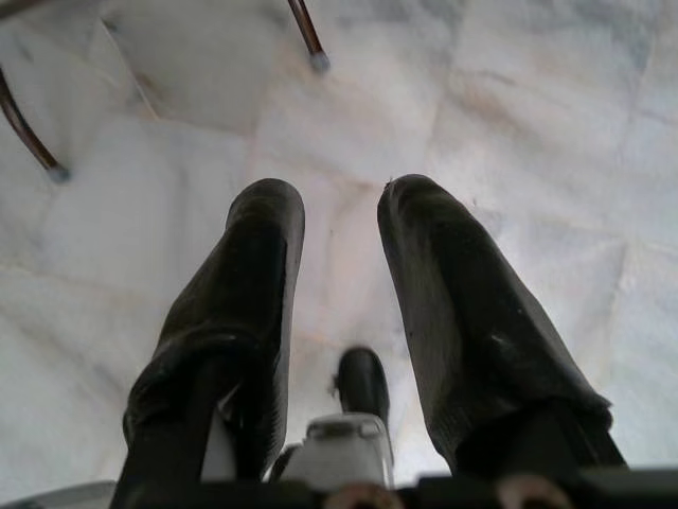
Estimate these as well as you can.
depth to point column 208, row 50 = 27.3in
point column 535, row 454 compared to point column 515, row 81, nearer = Point column 535, row 454
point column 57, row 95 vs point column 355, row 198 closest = Point column 355, row 198
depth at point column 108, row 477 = 24.9in
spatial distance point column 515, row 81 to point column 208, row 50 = 19.2in
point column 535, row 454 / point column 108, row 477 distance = 29.3in
